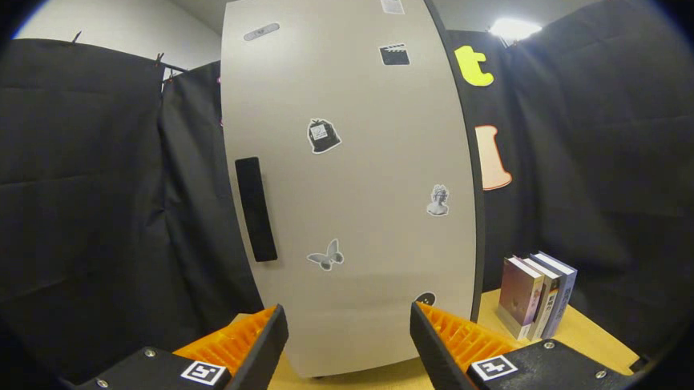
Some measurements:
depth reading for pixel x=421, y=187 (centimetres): 31
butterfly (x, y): x=328, y=257
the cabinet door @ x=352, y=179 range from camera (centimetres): 31
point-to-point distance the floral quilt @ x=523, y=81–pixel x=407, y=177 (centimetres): Not in view
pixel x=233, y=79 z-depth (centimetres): 29
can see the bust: Yes
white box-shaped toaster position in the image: No white box-shaped toaster visible
